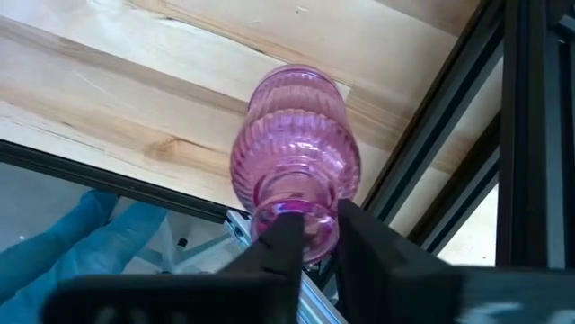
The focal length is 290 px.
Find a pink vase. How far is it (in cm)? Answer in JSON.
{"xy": [292, 162], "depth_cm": 11.5}
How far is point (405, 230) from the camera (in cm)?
25.8
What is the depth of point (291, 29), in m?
0.18
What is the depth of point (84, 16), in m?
0.18
